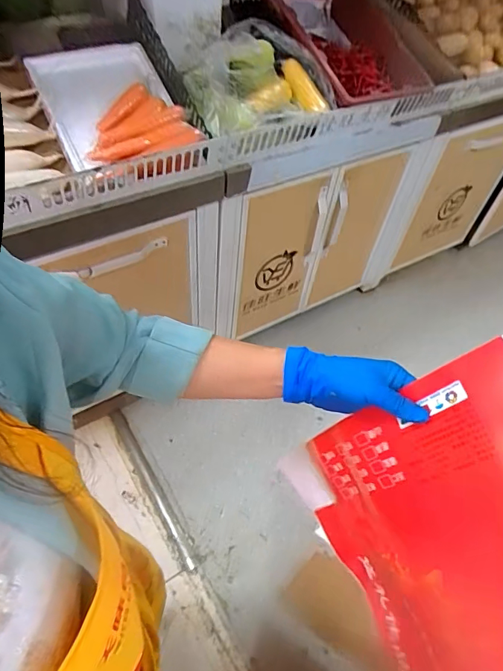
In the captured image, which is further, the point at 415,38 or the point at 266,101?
the point at 415,38

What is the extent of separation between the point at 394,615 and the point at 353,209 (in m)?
1.228

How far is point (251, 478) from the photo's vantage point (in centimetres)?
140.9

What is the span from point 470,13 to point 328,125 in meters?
0.756

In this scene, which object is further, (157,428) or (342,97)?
(157,428)

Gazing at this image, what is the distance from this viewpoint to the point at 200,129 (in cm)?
101.2

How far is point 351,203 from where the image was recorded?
1.473 m

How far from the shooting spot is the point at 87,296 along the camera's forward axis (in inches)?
15.53

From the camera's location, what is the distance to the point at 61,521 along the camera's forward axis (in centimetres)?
27.8

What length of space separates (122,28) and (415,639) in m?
1.468

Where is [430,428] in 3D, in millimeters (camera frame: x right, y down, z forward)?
(161, 84, 401)

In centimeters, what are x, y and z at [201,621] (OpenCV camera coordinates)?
(-13.6, 78.1, 121.9)

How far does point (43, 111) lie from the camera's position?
3.301ft

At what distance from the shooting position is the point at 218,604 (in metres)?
1.240

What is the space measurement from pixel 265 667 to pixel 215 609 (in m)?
0.188

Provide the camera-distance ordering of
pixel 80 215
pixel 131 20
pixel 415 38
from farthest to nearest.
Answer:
1. pixel 415 38
2. pixel 131 20
3. pixel 80 215

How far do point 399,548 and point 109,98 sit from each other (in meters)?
1.078

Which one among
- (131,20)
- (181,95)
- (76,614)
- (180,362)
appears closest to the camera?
(76,614)

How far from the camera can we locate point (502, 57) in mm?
1422

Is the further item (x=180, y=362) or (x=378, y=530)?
(x=378, y=530)

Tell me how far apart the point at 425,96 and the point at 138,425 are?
1326mm

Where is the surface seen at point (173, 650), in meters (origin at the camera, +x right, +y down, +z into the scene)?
(-0.207, 0.842, 1.193)

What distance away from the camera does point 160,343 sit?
432 mm
